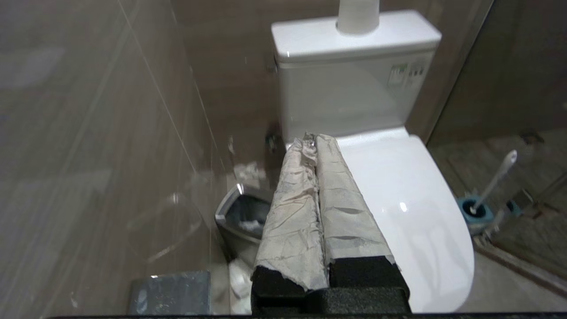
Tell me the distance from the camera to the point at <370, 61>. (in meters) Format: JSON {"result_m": 0.746}
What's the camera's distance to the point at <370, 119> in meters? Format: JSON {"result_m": 0.910}
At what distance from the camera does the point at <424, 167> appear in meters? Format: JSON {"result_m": 0.812}
